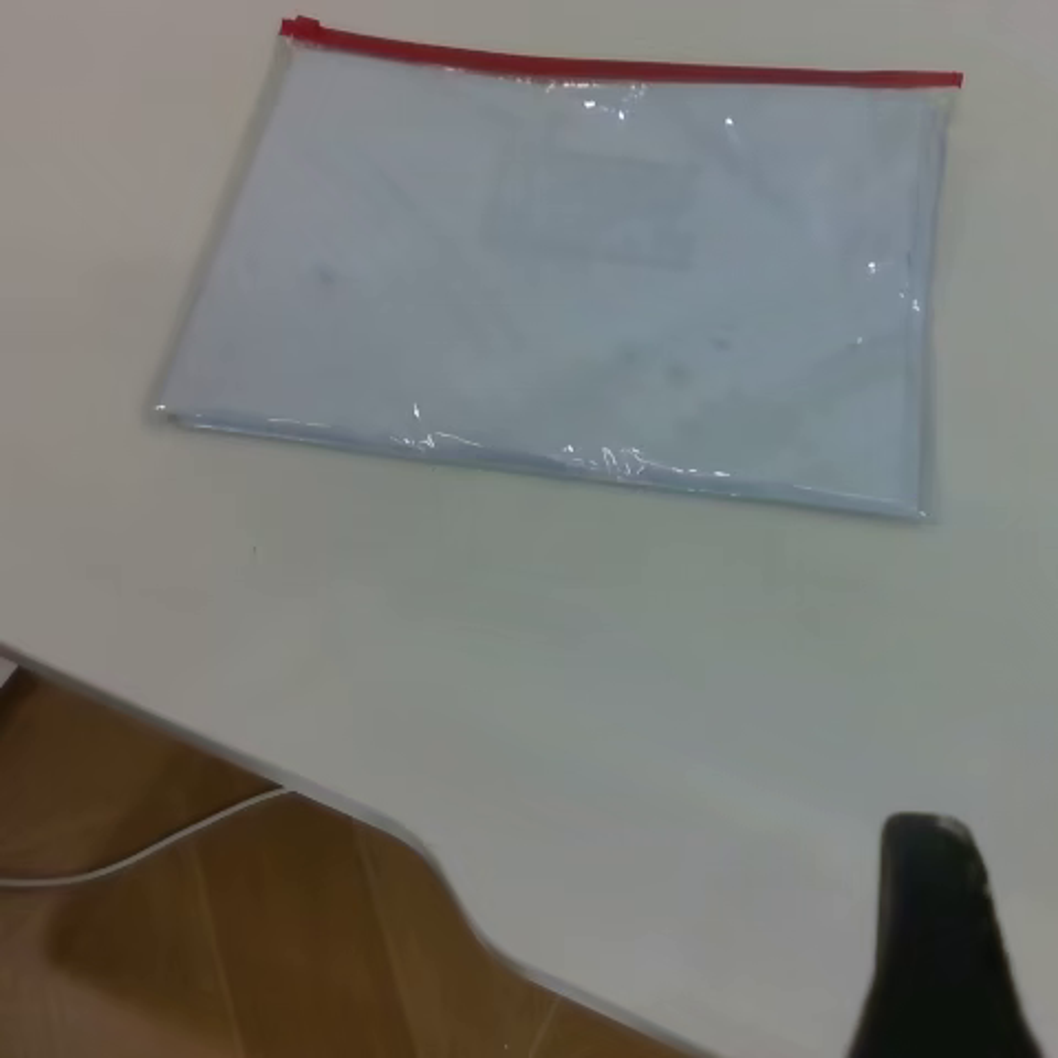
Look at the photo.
Please check if the bag's width goes beyond 500 mm. True or false?
false

